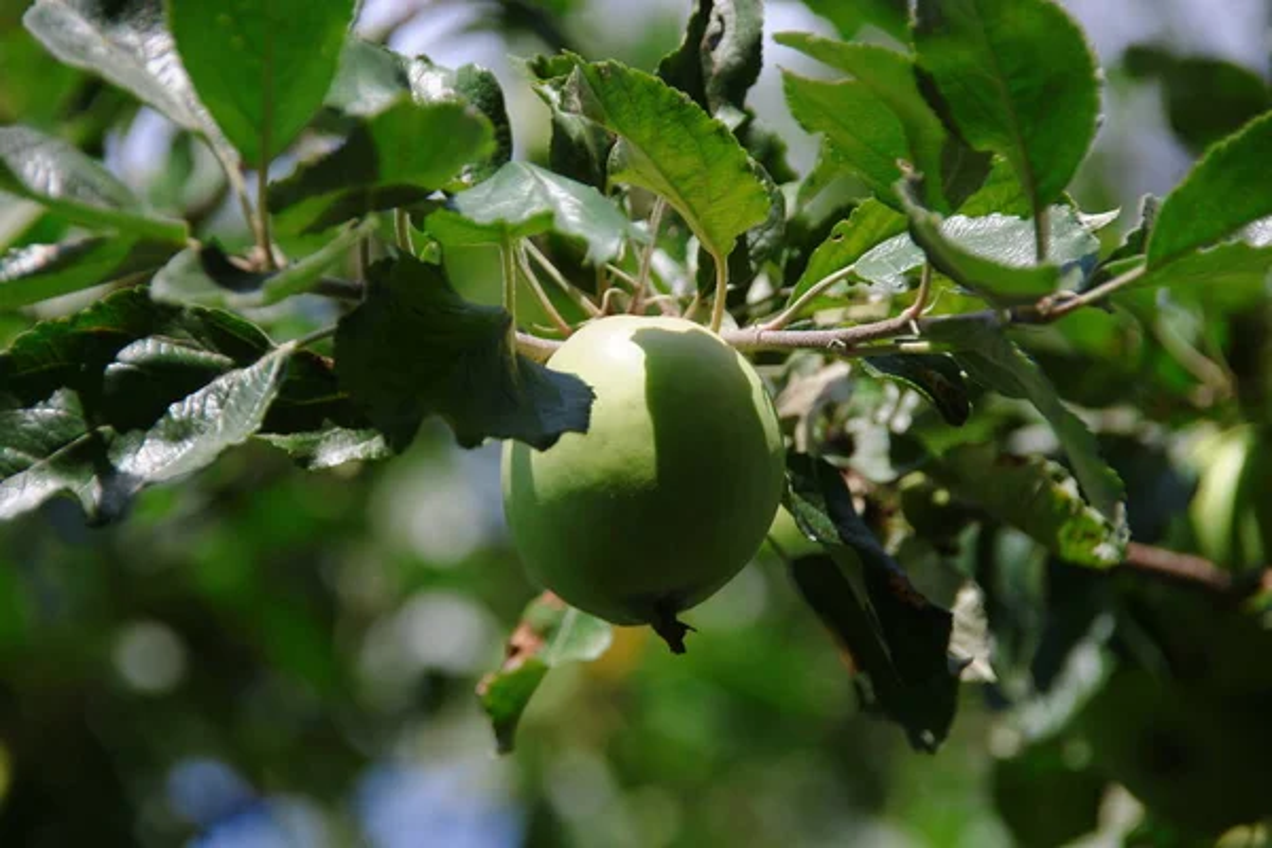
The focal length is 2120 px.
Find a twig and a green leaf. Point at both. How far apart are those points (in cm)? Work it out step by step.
Twig: at (647, 255), depth ≈ 45.5 cm
Green leaf: at (874, 609), depth ≈ 48.2 cm
Offset across the image ≈ 9.4 cm
Depth offset = 48.2 - 45.5 = 2.7 cm
Straight-line distance = √(offset across the image² + depth offset²) = √(9.4² + 2.7²) = 9.8 cm
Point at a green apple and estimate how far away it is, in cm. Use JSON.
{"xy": [647, 473], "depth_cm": 41.3}
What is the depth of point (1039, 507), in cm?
52.4
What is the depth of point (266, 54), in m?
0.38
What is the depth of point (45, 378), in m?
0.43
